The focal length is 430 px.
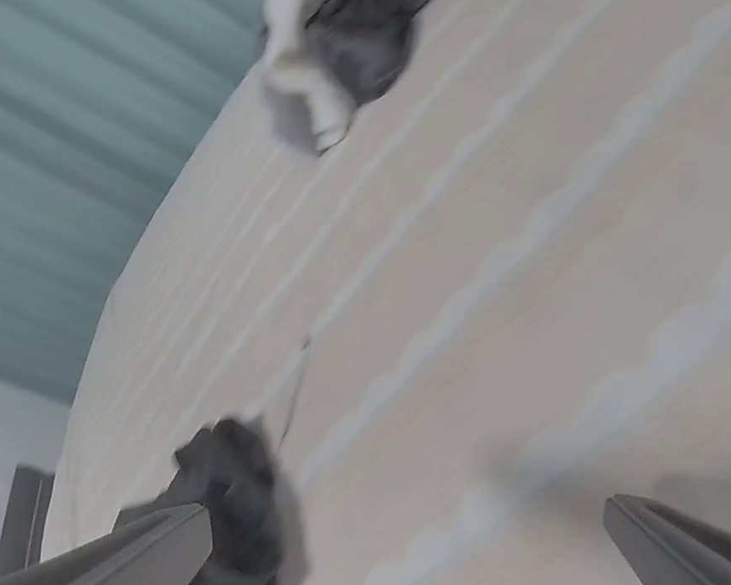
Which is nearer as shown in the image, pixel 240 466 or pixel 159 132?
pixel 240 466

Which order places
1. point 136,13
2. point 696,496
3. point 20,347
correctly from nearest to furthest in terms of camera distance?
point 696,496 → point 136,13 → point 20,347

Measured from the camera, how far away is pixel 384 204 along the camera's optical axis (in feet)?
0.875

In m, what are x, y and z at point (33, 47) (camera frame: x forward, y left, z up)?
(1.230, 1.214, 0.877)

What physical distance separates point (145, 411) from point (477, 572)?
499 millimetres

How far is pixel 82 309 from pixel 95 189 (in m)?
0.702

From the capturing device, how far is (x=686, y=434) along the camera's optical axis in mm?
97

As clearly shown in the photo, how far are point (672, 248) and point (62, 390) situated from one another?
3009mm

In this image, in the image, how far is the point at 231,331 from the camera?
0.378 meters

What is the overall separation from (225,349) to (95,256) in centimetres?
187.0

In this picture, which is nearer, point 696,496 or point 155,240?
point 696,496

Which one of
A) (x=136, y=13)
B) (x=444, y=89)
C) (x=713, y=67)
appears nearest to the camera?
(x=713, y=67)

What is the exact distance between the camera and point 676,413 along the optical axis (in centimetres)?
10.1

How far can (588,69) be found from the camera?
0.583ft

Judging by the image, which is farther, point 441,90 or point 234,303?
point 234,303

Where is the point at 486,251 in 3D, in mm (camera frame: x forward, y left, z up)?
(185, -53, 18)

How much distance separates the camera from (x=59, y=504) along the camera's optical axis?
845 millimetres

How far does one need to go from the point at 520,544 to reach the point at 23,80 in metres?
1.981

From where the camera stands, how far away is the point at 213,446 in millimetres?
260

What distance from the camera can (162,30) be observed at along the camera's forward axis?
1.329 meters

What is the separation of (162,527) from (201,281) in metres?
0.485

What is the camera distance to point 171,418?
42.0 centimetres

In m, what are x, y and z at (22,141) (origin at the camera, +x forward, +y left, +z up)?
(1.434, 1.381, 0.597)
